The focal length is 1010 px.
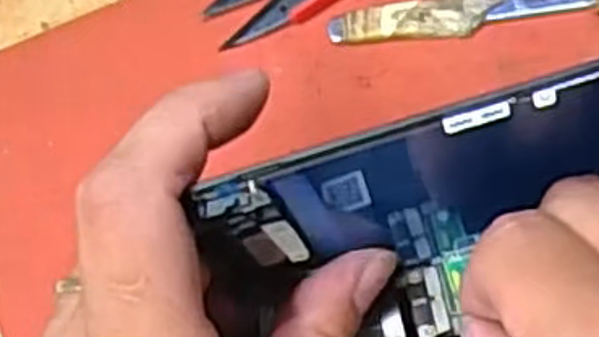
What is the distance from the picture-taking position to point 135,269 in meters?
0.199

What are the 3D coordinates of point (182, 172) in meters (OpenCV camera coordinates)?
(-0.023, 0.001, 0.207)

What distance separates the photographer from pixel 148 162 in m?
0.203

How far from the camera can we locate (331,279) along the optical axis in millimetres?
241

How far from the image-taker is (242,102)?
0.221 meters

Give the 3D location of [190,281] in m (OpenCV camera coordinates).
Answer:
(-0.021, 0.022, 0.203)

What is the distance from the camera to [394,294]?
26.0cm

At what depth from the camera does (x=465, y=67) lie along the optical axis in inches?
11.28

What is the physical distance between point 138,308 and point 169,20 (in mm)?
134

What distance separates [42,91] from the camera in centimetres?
31.2

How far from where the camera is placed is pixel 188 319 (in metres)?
0.201

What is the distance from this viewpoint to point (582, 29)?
11.12 inches

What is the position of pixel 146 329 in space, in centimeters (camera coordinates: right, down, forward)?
(-2.8, 3.0, 19.8)
